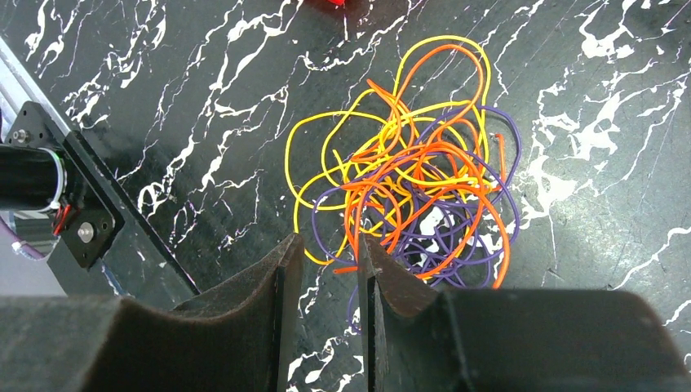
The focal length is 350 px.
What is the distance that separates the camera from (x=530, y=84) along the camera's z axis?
210 millimetres

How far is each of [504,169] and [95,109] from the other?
38.3 cm

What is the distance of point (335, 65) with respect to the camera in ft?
0.845

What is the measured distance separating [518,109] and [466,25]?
0.210 feet

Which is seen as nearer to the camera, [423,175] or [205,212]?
[423,175]

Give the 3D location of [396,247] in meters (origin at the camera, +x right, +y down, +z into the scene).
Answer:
(0.034, 0.034, 0.236)

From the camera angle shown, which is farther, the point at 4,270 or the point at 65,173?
the point at 4,270

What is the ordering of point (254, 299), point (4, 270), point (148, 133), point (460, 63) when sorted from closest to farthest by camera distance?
1. point (254, 299)
2. point (460, 63)
3. point (148, 133)
4. point (4, 270)

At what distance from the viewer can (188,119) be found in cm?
30.8

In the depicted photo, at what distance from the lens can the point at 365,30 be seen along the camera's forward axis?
9.84 inches

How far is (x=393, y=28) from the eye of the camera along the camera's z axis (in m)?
0.242

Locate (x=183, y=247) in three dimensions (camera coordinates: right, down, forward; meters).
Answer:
(-0.140, 0.045, 0.306)

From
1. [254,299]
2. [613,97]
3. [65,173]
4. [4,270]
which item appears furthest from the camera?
[4,270]

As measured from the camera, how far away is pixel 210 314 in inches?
2.57

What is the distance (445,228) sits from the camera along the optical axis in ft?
0.742

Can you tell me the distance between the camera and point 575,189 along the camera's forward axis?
200mm

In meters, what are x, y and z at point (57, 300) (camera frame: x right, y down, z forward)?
(-0.027, 0.010, 0.032)

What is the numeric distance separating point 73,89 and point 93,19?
0.075 meters

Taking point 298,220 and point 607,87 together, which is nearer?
point 607,87

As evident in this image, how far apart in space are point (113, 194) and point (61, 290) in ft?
0.416

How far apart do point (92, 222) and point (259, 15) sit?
0.257 metres

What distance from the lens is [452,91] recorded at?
227mm

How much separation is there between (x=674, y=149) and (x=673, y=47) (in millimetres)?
54
